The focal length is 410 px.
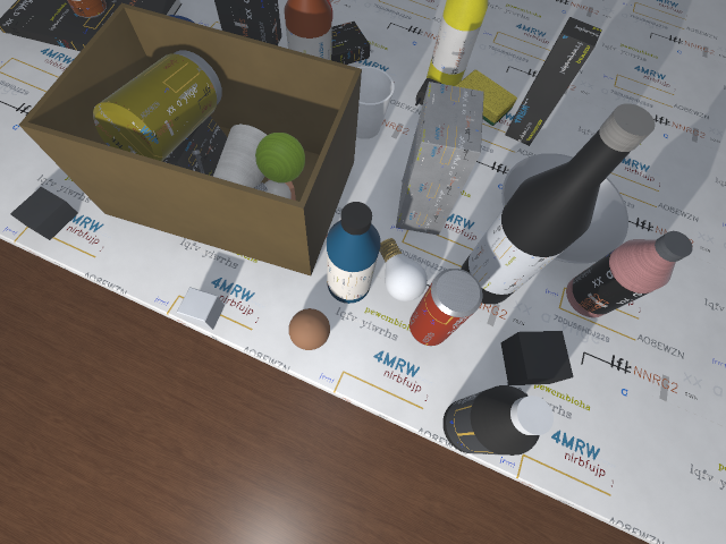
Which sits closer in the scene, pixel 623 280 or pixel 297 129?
pixel 623 280

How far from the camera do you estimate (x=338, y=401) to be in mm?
1385

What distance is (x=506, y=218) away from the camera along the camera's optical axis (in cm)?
41.5

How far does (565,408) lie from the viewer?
1.657ft

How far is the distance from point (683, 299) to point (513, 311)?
25.2 centimetres

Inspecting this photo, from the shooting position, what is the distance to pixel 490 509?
4.234 feet

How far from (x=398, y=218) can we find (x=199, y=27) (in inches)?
13.14

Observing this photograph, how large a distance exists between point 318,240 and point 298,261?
0.119 ft

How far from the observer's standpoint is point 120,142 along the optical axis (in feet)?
1.484

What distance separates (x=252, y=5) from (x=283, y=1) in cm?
15.1

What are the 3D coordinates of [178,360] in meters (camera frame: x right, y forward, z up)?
(-0.633, 1.399, -0.306)

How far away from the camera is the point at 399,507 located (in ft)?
4.181

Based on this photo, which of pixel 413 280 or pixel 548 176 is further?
pixel 413 280

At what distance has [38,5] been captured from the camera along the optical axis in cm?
69.0

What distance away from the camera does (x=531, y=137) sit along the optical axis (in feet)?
2.140

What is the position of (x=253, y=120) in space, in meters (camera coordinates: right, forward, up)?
(-0.161, 0.600, 0.223)

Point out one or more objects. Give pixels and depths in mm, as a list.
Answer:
- block (201, 308): 482 mm
- box (440, 156): 438 mm
- bottle (553, 207): 364 mm
